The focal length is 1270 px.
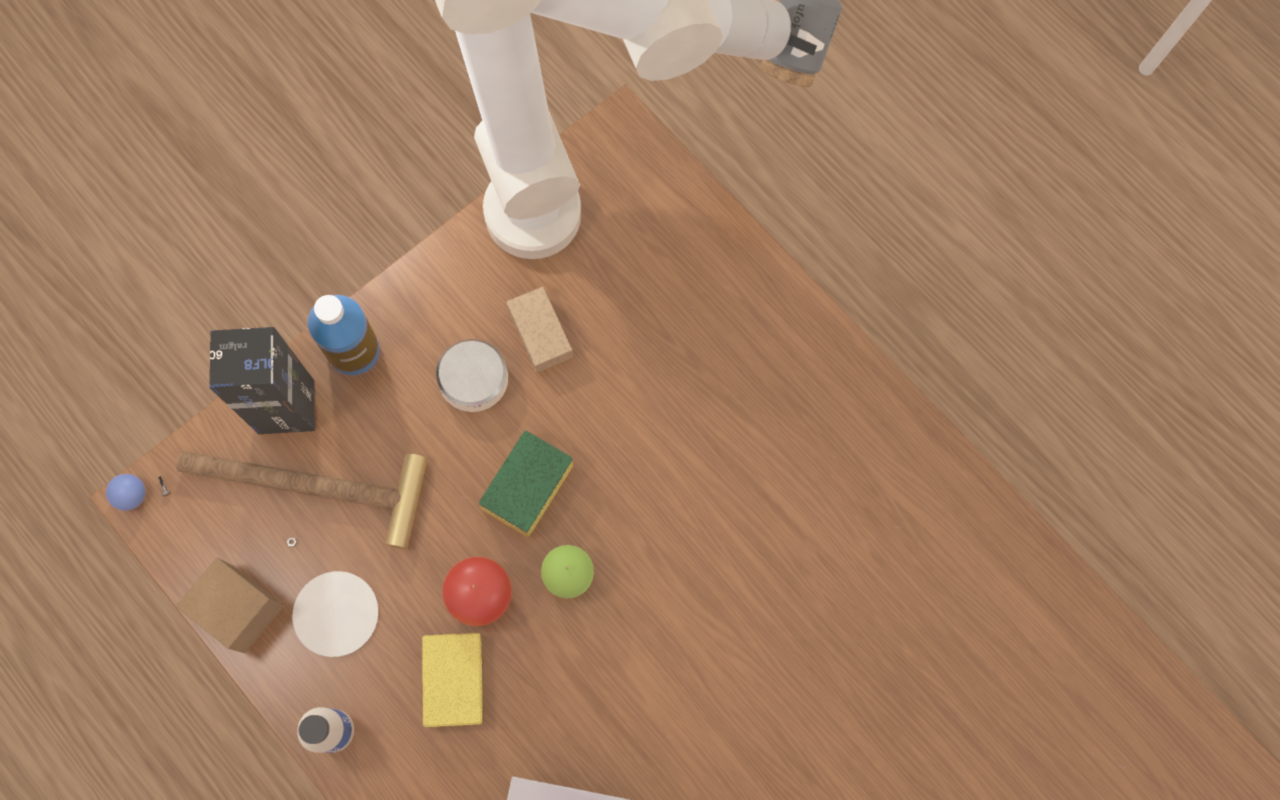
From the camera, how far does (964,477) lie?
60.85 inches

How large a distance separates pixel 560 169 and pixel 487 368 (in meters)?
0.261

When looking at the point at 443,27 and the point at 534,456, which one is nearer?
the point at 534,456

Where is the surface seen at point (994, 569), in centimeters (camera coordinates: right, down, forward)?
(42.5, 20.3, 151.6)

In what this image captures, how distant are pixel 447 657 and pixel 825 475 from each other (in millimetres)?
498

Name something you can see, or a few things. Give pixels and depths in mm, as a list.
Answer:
- bottle (325, 730): 1337 mm
- ball (125, 492): 1464 mm

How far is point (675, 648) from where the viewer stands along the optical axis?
1.479 metres

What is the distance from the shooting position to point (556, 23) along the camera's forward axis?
2413mm

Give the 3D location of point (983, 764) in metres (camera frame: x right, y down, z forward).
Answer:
(0.395, 0.419, 1.455)

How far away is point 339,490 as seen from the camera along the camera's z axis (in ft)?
4.886

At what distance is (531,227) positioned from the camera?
156.7cm

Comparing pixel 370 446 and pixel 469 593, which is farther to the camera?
pixel 370 446

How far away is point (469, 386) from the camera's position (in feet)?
4.983

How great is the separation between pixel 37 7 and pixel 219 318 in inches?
28.74

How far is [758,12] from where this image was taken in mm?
1333

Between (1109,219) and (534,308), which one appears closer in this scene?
(534,308)

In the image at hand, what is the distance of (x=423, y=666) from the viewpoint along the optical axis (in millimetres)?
1440

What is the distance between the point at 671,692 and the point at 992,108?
56.48 inches
